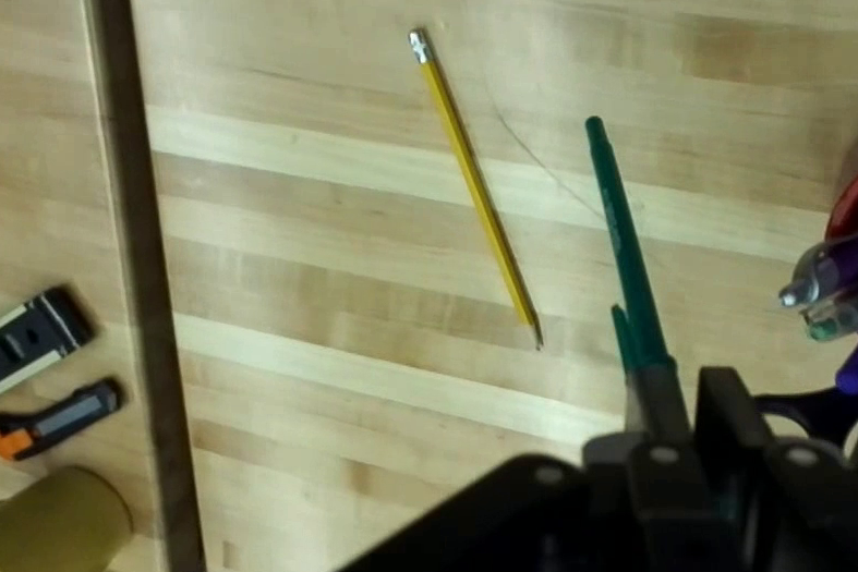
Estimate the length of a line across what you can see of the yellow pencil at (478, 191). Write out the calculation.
Physical span ≈ 17.6 cm
Edges: (414, 29), (540, 346)
Span in the image = √((540 - 414)² + (346 - 29)²) = 341 px
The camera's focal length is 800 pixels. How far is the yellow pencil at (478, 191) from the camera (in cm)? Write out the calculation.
Distance from the camera = focal length · physical span / span in the image = 800 · 17.6 / 341 = 41.3 cm
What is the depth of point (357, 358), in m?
0.491
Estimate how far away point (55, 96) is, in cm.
47.7
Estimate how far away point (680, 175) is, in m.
0.385
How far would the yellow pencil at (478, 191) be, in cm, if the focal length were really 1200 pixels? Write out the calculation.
Distance from the camera = focal length · physical span / span in the image = 1200 · 17.6 / 341 = 61.9 cm
